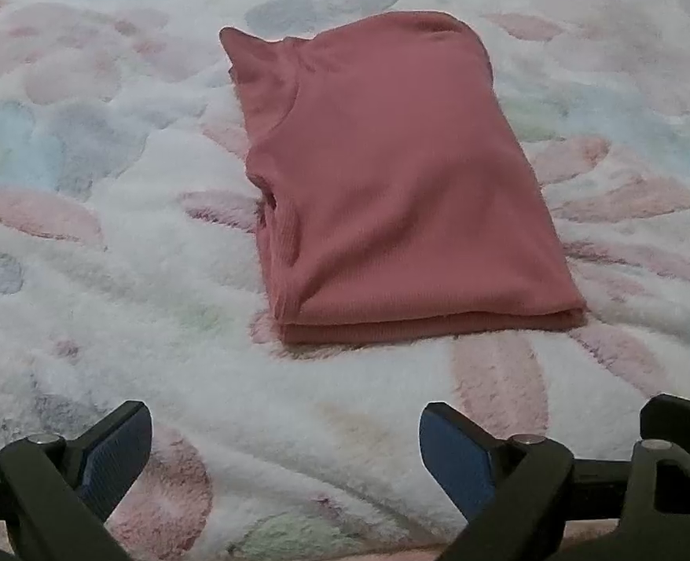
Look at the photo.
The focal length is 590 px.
**In this picture, how far from the camera is the spot at pixel x=258, y=147?**
It's 13.0 inches away.

**Camera-to-pink shirt seen at x=400, y=187 range?**
It's roughly 12.6 inches from the lens.

**what is distance of the spot at pixel x=607, y=133 to the camera**
I'd estimate 17.0 inches.

**What's the depth to the spot at pixel x=97, y=65?**
Maybe 17.5 inches.

